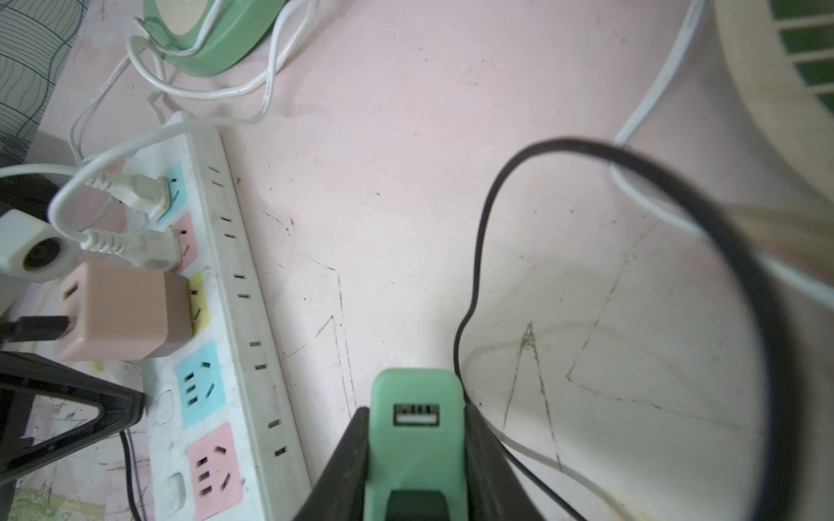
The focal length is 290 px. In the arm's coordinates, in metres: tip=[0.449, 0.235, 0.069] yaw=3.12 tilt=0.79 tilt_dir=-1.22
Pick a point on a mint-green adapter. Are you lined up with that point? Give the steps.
Mint-green adapter: pixel (415, 450)
Spot straight below the gripper: (414, 423)
Error right in the picture ≈ 0.007 m
Error up in the picture ≈ -0.002 m
Picture right, in the arm's axes = (cos(yaw), sin(yaw)) = (cos(3.12), sin(3.12)) = (-1.000, 0.022)
Picture up, in the arm's axes = (-sin(yaw), cos(yaw)) = (-0.022, -1.000)
Move = error right × picture right + error up × picture up = 0.007 × (-1.000, 0.022) + (-0.002) × (-0.022, -1.000) = (-0.007, 0.002) m
New position = tip + move = (0.449, 0.235) + (-0.007, 0.002) = (0.442, 0.237) m
Length of the move = √((-0.007)² + 0.002²) = 0.007 m
Lined up (within 0.02 m)? 0.007 < 0.02, so yes
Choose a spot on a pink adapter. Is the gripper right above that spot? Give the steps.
Pink adapter: pixel (122, 311)
Spot straight below the gripper: (414, 423)
Error right in the picture ≈ -0.147 m
Error up in the picture ≈ 0.035 m
Picture right, in the arm's axes = (cos(yaw), sin(yaw)) = (cos(3.12), sin(3.12)) = (-1.000, 0.022)
Picture up, in the arm's axes = (-sin(yaw), cos(yaw)) = (-0.022, -1.000)
Move = error right × picture right + error up × picture up = -0.147 × (-1.000, 0.022) + 0.035 × (-0.022, -1.000) = (0.146, -0.038) m
New position = tip + move = (0.449, 0.235) + (0.146, -0.038) = (0.595, 0.197) m
Length of the move = √(0.146² + (-0.038)²) = 0.151 m
Lined up (within 0.02 m)? 0.151 ≥ 0.02, so no
